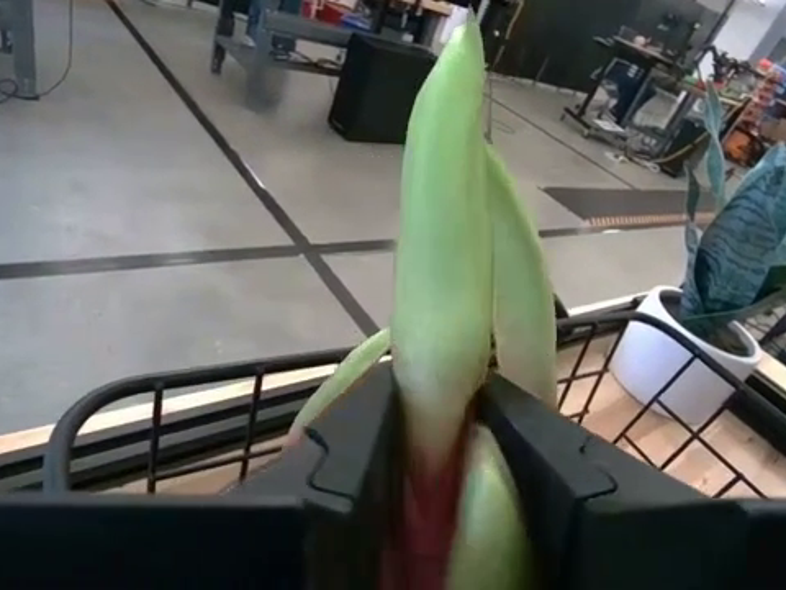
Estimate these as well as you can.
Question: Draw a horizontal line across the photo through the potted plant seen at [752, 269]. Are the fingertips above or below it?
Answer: below

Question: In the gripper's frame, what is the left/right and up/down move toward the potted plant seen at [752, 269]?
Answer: 24.5 cm right, 5.1 cm down

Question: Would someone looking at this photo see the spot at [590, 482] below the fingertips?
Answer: yes

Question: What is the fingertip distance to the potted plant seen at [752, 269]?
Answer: 36.2 cm

